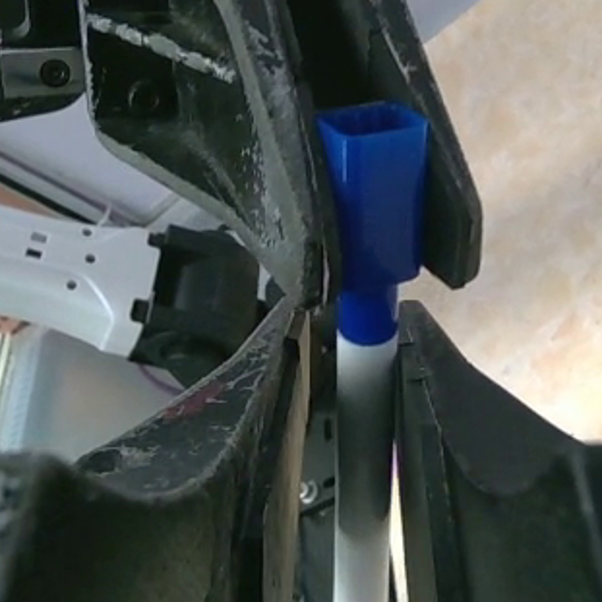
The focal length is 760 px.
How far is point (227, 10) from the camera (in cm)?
10.3
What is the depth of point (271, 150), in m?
0.097
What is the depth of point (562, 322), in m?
0.424
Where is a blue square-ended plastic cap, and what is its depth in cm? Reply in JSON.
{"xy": [376, 142], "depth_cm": 9.4}
